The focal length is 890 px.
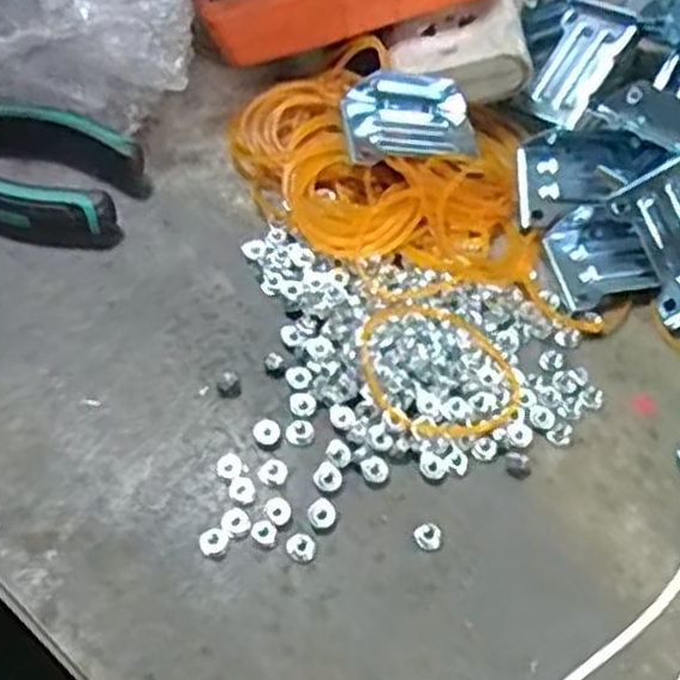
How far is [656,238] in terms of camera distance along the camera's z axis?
13.63 inches

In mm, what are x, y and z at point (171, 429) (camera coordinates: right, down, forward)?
(-60, 32, 316)

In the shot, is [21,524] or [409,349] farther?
[409,349]

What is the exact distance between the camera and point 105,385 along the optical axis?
12.85 inches

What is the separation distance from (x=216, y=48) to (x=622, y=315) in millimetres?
211

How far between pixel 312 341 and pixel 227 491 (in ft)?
0.213

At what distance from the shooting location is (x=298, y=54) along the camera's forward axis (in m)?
0.397

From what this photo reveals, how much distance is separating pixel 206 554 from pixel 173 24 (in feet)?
0.678

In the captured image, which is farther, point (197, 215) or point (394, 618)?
point (197, 215)

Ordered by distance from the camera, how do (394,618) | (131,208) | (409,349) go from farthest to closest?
(131,208) → (409,349) → (394,618)

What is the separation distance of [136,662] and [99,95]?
229 millimetres

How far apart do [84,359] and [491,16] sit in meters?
0.223

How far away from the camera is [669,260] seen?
0.348m

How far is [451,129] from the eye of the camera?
383mm

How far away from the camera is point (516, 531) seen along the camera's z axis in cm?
30.4

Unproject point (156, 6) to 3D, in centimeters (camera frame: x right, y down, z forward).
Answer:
(-7.2, -13.1, 35.2)

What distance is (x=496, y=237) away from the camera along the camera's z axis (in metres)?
0.366

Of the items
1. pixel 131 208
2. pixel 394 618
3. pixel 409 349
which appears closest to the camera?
pixel 394 618

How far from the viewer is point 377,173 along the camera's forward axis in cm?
36.9

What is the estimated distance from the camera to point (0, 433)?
0.311 m

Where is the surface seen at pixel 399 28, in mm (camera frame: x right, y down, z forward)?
(26, -137, 393)

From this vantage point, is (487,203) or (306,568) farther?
(487,203)

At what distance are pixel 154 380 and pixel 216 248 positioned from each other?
0.063 m
